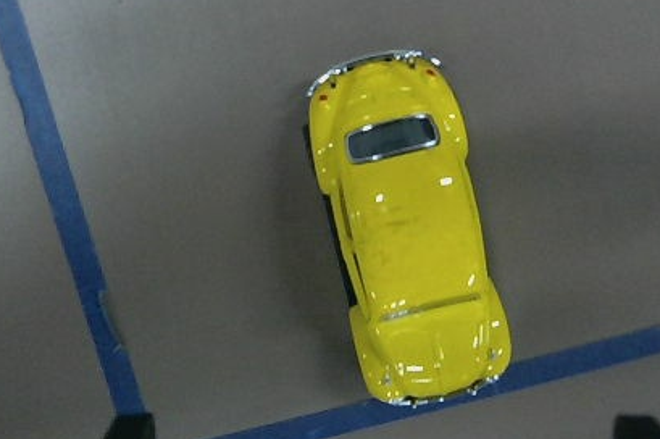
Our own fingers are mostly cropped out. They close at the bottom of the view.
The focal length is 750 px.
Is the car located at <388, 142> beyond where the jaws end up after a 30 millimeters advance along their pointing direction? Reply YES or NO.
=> YES
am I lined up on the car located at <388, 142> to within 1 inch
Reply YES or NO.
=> NO
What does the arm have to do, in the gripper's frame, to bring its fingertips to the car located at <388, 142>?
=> right by 7 millimeters, up by 59 millimeters, forward by 55 millimeters
